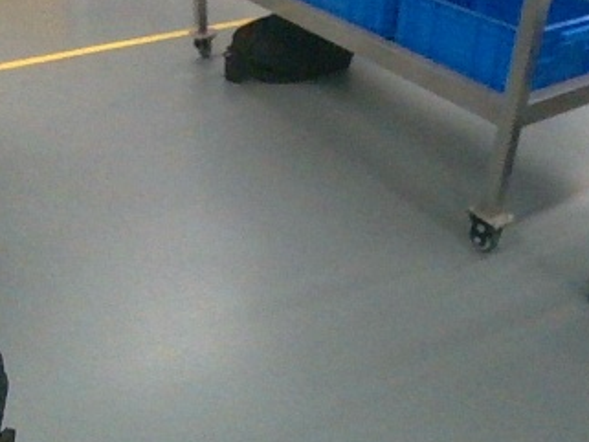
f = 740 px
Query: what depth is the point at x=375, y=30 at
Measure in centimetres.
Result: 201.3 cm
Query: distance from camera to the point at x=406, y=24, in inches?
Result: 75.3 in
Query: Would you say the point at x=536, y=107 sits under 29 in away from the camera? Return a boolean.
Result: False
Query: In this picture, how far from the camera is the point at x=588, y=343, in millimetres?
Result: 1609 mm
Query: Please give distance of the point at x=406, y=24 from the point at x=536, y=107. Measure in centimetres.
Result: 42.5 cm
